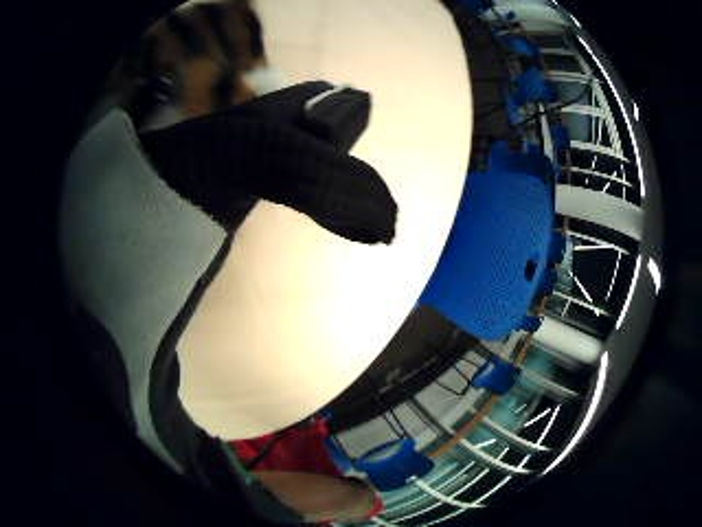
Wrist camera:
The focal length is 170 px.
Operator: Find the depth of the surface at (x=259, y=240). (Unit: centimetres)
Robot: Roughly 8 centimetres
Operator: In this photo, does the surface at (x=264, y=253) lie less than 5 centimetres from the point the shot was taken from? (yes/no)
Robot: No
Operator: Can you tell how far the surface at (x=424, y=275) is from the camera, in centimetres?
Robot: Roughly 15 centimetres
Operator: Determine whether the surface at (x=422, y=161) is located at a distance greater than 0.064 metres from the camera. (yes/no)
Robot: Yes
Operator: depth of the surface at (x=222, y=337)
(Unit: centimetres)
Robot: Roughly 8 centimetres
